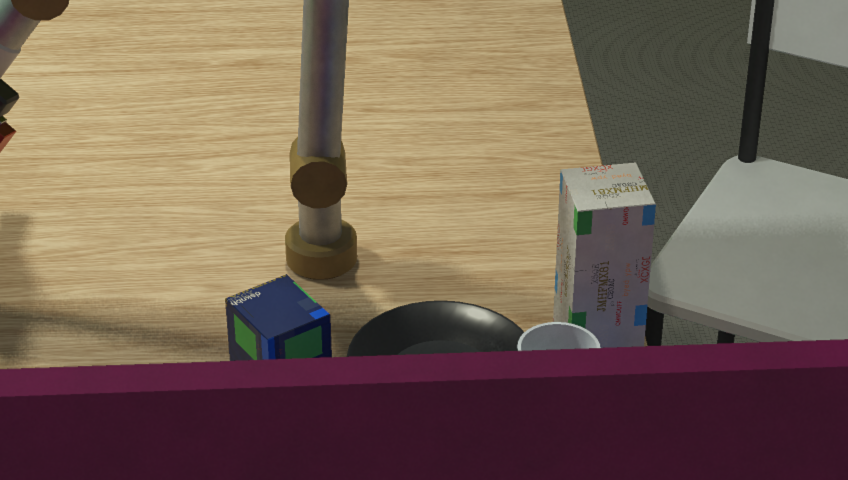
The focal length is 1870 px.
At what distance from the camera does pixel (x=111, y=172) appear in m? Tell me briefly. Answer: Roughly 2.08 metres from the viewpoint.
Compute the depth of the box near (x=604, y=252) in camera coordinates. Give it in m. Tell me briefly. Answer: 1.71 metres from the camera.
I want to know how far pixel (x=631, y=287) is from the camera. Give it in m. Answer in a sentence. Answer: The depth is 1.74 metres.
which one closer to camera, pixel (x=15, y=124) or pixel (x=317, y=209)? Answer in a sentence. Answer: It's pixel (x=317, y=209).
